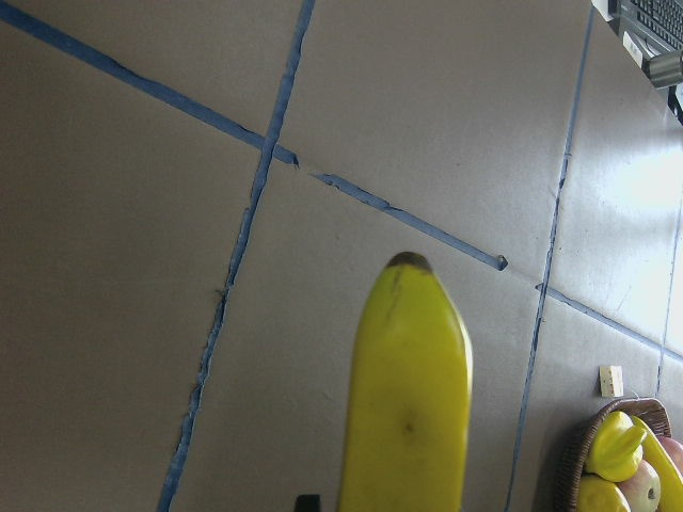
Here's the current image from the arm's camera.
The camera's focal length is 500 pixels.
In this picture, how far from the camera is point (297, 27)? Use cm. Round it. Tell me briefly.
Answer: From the lens, point (297, 27) is about 37 cm away.
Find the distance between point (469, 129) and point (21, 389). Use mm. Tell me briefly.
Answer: Taking depth into account, point (469, 129) and point (21, 389) are 428 mm apart.
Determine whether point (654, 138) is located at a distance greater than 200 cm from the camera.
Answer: Nope.
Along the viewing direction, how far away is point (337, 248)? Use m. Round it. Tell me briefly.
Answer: Along the camera's viewing axis, point (337, 248) is 0.40 m out.
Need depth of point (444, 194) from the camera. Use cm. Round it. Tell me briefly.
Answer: The camera sees point (444, 194) at a depth of 48 cm.
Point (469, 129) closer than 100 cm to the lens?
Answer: Yep.
